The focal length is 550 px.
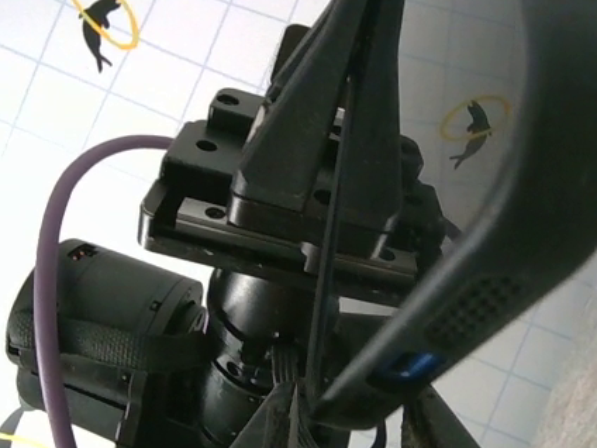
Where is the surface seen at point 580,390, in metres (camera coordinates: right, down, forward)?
(0.285, 0.169, 0.538)

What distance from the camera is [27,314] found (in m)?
0.211

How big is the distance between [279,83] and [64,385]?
0.140 metres

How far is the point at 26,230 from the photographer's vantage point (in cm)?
70.4

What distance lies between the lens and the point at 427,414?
0.077 meters

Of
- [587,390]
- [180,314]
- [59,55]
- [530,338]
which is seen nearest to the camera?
[180,314]

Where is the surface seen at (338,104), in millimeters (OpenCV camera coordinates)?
(10, -30, 140)

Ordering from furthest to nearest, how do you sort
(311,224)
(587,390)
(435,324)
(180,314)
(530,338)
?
(530,338) > (587,390) > (180,314) > (311,224) > (435,324)

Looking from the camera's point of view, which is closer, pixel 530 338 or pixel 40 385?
pixel 40 385

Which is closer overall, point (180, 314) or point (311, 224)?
point (311, 224)

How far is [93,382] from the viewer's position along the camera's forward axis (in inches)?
8.43

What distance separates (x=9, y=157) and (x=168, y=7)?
0.889 ft

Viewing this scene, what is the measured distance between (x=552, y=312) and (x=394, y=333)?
68.0 centimetres

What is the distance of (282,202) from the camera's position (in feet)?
0.475

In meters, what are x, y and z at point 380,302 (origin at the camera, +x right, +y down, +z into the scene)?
(0.024, 0.023, 0.160)

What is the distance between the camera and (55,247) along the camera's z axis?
21.5cm

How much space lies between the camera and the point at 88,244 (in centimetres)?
23.3

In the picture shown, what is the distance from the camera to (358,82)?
139 mm

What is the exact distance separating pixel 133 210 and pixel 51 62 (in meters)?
0.212

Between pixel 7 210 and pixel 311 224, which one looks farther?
pixel 7 210

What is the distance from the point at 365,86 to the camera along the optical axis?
13.8cm

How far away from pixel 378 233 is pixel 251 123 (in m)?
0.064

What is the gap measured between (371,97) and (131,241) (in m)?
0.601
